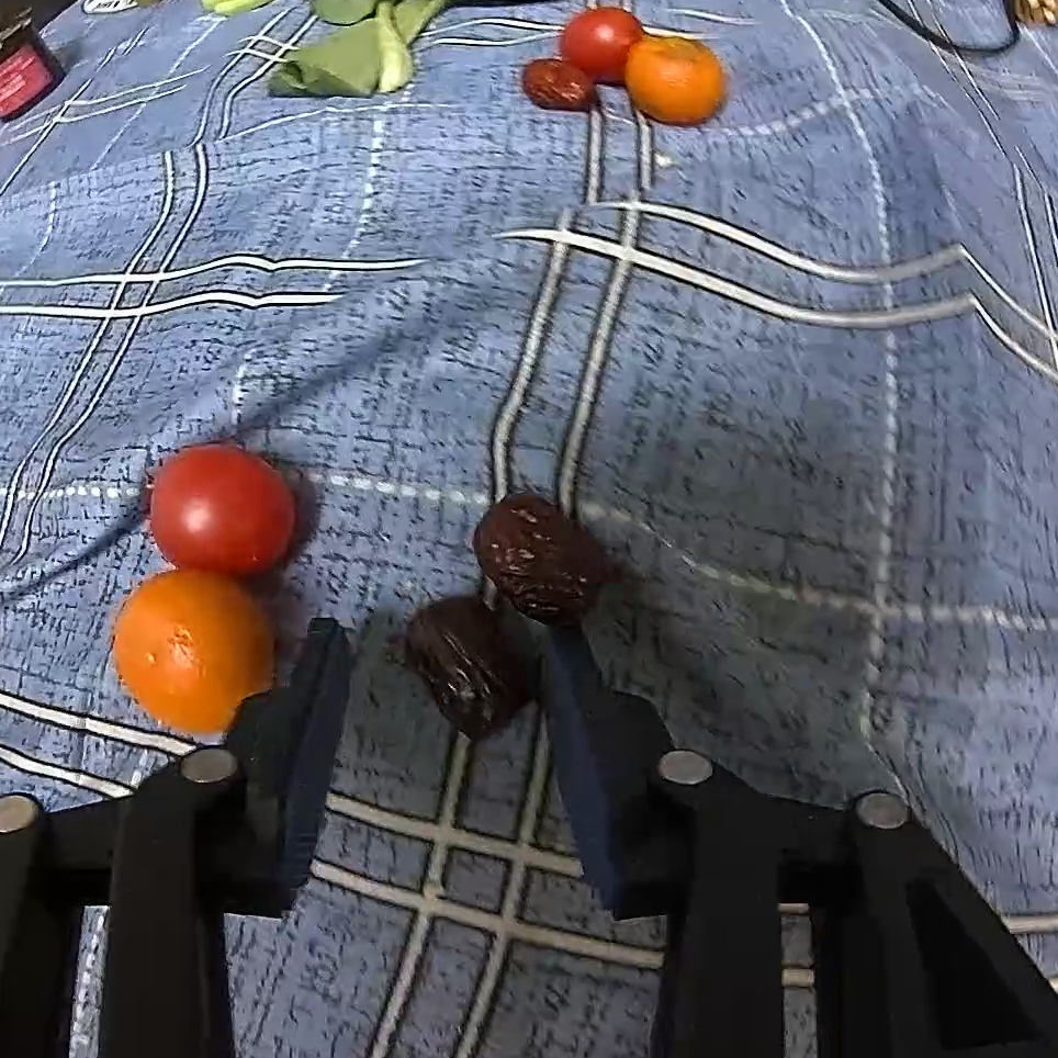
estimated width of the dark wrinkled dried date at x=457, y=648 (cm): 1.6
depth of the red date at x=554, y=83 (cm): 19.5
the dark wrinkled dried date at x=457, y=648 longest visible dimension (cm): 2.6
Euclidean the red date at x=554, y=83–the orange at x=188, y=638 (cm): 19.5
